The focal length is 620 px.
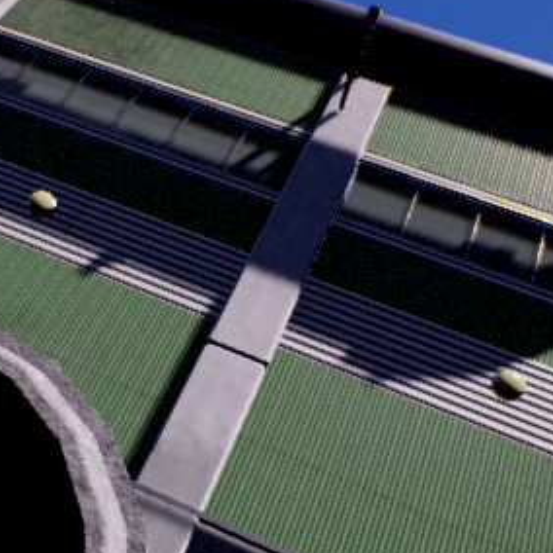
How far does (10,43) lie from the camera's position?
13094mm

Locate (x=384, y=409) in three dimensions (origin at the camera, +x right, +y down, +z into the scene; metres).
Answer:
(1.55, 2.02, 9.32)

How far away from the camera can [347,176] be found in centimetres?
1181

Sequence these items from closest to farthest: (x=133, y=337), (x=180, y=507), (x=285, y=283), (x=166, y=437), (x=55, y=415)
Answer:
(x=55, y=415) → (x=180, y=507) → (x=166, y=437) → (x=133, y=337) → (x=285, y=283)

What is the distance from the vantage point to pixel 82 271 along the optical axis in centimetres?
991

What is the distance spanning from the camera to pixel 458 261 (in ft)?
37.0

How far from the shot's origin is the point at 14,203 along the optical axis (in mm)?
10517

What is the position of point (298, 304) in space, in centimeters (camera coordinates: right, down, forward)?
(30, 51, 1021)

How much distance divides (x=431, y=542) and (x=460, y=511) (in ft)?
2.13

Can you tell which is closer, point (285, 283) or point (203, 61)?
point (285, 283)

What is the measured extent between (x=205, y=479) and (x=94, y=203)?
5353 mm

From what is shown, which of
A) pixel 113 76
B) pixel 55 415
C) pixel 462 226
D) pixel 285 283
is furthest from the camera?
pixel 113 76

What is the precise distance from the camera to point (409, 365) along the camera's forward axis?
388 inches

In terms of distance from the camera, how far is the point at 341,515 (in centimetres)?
823

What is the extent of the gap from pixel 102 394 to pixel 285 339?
2945mm

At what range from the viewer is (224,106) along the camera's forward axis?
12763 mm

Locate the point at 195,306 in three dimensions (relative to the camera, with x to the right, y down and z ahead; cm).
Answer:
(-133, 52, 986)

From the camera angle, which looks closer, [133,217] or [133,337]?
[133,337]

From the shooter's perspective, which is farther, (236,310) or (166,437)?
(236,310)

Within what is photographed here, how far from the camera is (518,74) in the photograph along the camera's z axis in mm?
11664

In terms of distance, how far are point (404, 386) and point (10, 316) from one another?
6.11 m

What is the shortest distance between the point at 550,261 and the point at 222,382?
252 inches

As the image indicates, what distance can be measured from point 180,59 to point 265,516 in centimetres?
946
